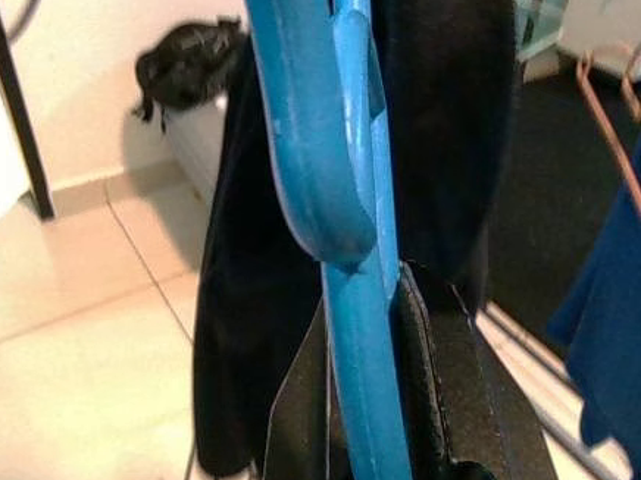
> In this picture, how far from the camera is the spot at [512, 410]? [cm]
Looks like 7.1 centimetres.
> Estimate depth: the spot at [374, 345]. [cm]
Depth: 6.5 centimetres.
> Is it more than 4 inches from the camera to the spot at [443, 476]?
No
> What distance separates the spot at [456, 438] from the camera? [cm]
Roughly 6.7 centimetres.
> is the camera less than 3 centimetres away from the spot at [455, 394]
No
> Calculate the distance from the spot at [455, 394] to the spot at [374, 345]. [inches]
Best guess: 0.5 inches.
